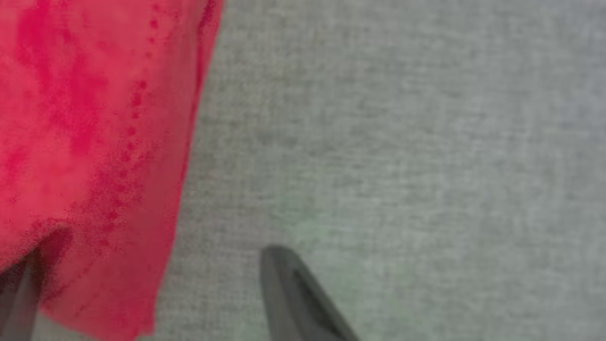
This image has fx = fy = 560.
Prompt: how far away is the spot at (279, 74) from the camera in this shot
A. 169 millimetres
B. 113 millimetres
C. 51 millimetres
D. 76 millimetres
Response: B

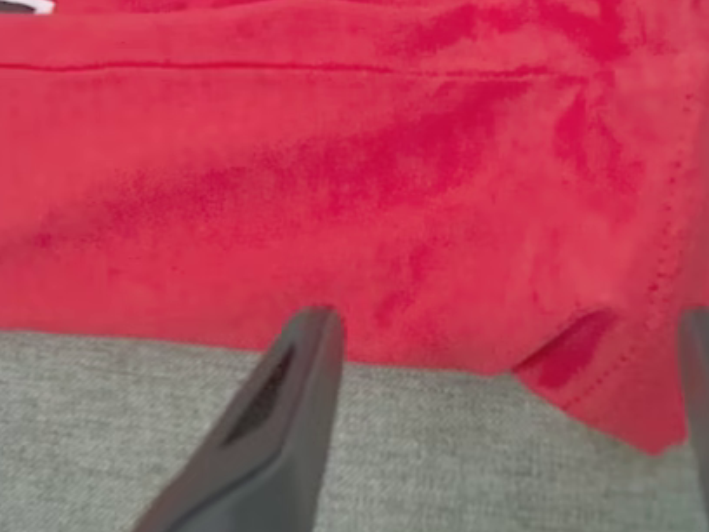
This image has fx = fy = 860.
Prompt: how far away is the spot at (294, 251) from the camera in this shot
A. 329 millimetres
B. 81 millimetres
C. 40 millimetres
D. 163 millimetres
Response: D

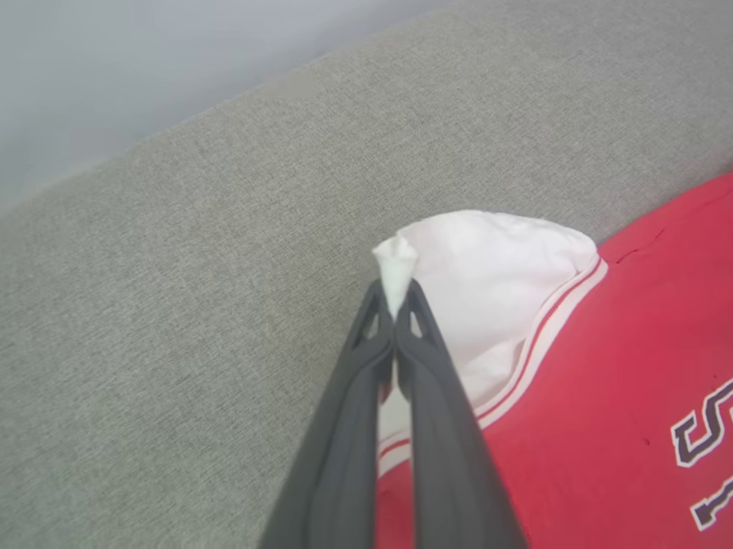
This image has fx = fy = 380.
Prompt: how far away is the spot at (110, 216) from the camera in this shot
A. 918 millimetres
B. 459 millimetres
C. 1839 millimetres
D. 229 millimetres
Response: D

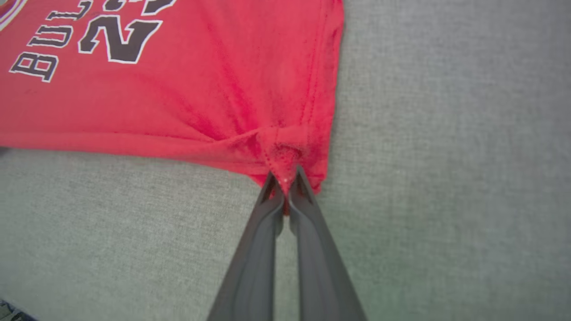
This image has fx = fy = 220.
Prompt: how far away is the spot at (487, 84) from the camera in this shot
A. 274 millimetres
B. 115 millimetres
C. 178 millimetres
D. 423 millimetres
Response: B

